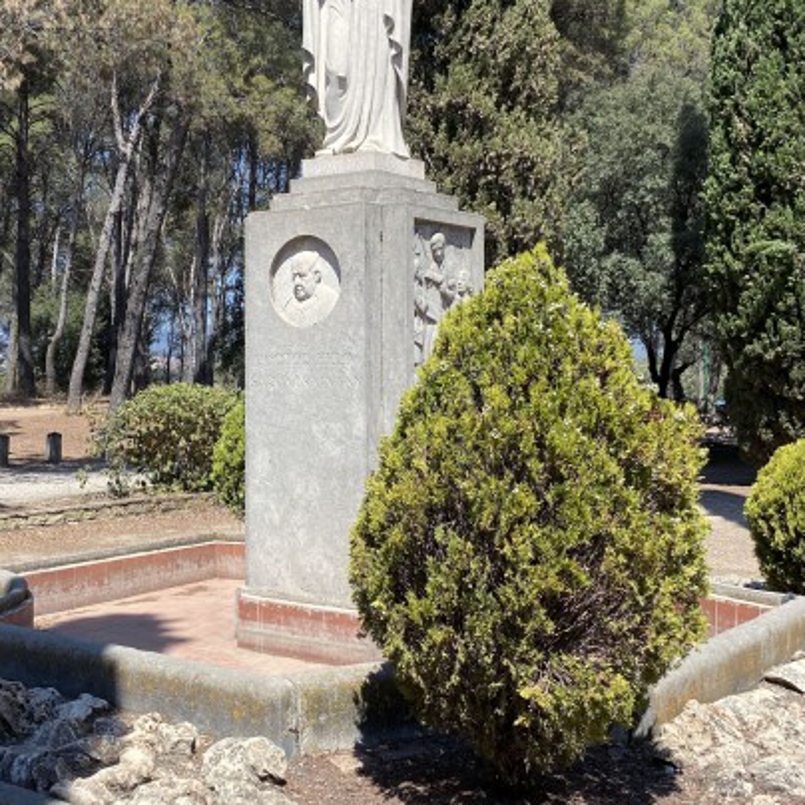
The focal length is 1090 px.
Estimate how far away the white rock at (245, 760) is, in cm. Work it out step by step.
Edge pixels: (201, 758), (288, 761)
Physical span ≈ 33.8 cm
Span in pixels = √((288 − 201)² + (761 − 758)²) = 87 px
Distance from the camera = focal length × physical span / span in pixels = 1090 × 33.8 / 87 = 423.5 cm
